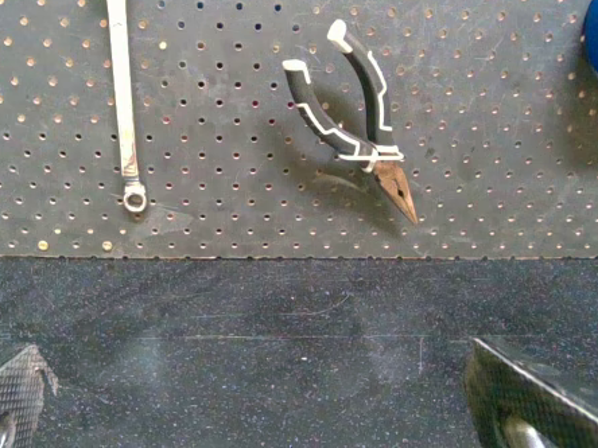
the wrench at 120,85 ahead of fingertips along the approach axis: 0.233 m
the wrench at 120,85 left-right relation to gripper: left
